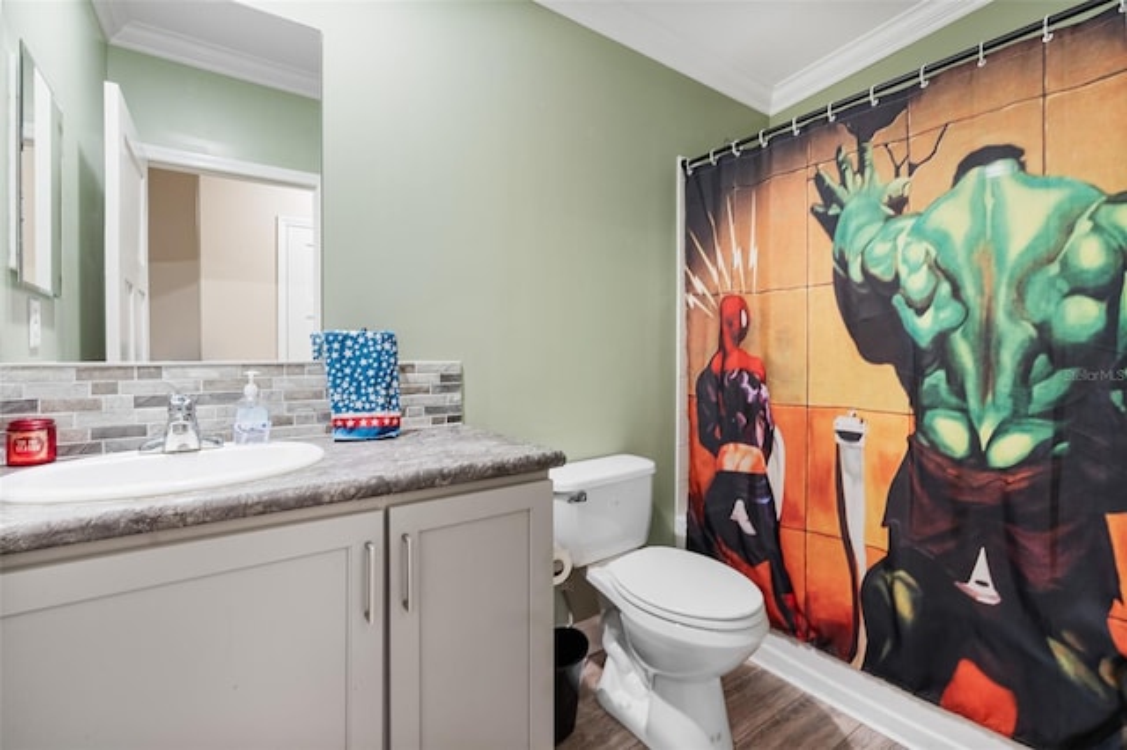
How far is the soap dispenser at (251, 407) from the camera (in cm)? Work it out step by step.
Opposite edges: (255, 371), (250, 443)
Actual size ≈ 16.8 cm
Apparent size = √((255 − 250)² + (443 − 371)²) = 72 px
Focal length ≈ 500 px
Distance = focal length × actual size / apparent size = 500 × 16.8 / 72 = 116.7 cm
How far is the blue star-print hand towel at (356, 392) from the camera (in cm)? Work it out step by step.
Opposite edges: (356, 330), (356, 441)
Actual size ≈ 27.6 cm
Apparent size = 441 − 330 = 111 px
Distance = focal length × actual size / apparent size = 500 × 27.6 / 111 = 124.3 cm
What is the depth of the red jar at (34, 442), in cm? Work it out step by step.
Opposite edges: (5, 442), (57, 442)
Actual size ≈ 9.8 cm
Apparent size = 57 − 5 = 52 px
Distance = focal length × actual size / apparent size = 500 × 9.8 / 52 = 94.2 cm
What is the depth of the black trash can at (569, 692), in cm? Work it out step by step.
Opposite edges: (565, 625), (565, 740)
Actual size ≈ 33.4 cm
Apparent size = 740 − 625 = 115 px
Distance = focal length × actual size / apparent size = 500 × 33.4 / 115 = 145.2 cm
